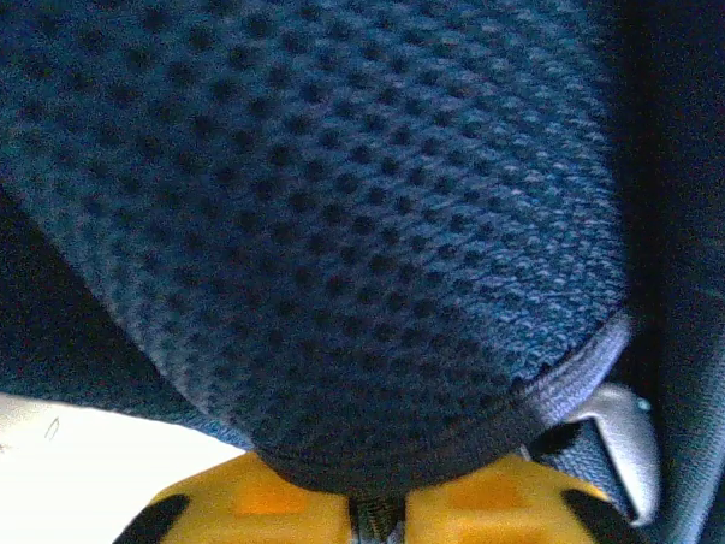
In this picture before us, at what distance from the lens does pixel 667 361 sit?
0.085m

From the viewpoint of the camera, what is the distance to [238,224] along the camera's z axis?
0.198 ft

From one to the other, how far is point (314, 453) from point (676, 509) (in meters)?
0.082

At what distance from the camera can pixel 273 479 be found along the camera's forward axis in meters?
0.070

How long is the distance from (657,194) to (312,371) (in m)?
0.062

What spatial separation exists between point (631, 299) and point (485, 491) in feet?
0.142

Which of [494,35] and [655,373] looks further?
[655,373]

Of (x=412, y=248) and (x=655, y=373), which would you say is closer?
(x=412, y=248)

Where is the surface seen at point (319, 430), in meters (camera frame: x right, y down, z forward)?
(-0.007, 0.025, 0.073)

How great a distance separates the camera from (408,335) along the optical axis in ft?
0.233

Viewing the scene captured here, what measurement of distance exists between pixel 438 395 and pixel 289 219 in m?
0.036

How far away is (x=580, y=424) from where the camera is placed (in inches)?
3.67

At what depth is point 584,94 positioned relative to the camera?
0.226ft

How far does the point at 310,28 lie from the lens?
55 mm

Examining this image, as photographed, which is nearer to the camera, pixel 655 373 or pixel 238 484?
pixel 238 484

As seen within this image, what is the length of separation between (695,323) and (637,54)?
4.5 centimetres

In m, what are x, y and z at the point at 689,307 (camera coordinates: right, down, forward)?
(0.055, 0.006, 0.078)

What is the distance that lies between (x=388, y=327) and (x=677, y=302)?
51 mm

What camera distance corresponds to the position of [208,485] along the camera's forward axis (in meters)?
0.066

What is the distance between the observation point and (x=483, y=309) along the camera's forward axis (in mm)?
72

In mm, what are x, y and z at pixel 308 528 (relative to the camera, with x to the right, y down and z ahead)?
(-7, 31, 57)
